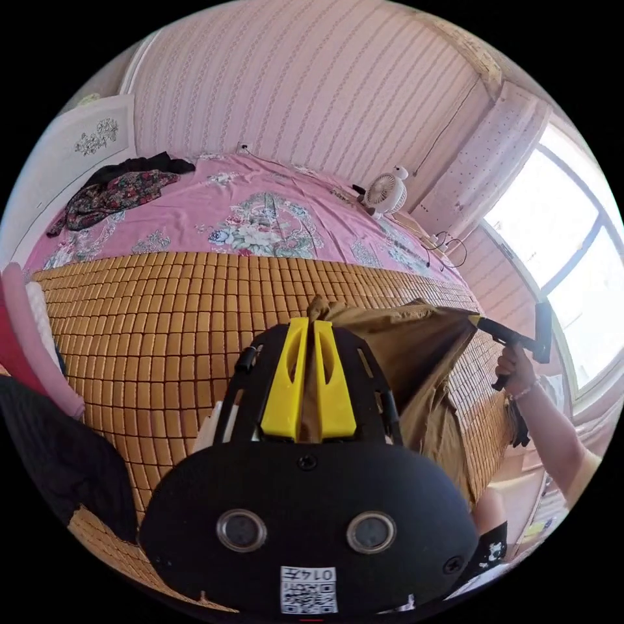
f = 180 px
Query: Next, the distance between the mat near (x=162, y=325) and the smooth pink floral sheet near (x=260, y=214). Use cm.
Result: 45.6 cm.
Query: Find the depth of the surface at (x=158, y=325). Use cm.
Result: 24.8 cm.
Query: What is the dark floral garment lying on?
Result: It is lying on the pink floral sheet.
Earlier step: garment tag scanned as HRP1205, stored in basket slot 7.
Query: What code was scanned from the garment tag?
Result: The garment tag was scanned as HRP1205.
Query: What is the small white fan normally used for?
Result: It is used to blow air and keep people cool.
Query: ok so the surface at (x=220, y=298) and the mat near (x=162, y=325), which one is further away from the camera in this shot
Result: The surface at (x=220, y=298).
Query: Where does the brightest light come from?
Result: The brightest light comes from the window on the right, which looks overexposed.
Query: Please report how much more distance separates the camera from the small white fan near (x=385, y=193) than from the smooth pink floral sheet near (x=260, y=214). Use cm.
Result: 25.2 cm.
